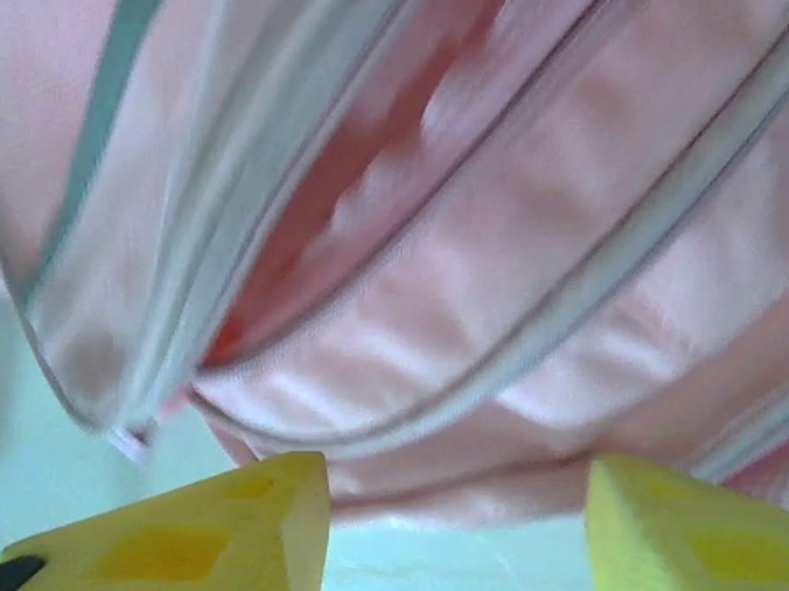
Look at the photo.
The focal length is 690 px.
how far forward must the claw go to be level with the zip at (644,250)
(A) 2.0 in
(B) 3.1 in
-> A
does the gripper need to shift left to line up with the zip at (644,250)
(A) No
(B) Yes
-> A
